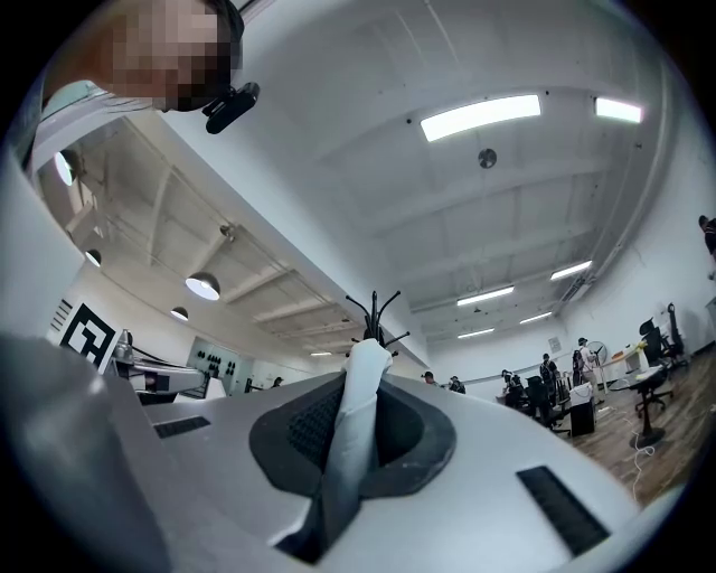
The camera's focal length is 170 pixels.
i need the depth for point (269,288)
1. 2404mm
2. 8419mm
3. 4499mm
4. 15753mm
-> 3.
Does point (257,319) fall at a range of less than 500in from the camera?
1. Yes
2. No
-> 1.
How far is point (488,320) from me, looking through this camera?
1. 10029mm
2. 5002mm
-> 2.
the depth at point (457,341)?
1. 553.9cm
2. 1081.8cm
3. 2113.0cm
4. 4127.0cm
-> 1.
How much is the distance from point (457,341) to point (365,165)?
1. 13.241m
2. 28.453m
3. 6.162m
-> 3.
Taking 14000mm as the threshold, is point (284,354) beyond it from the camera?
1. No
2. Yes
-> 1.
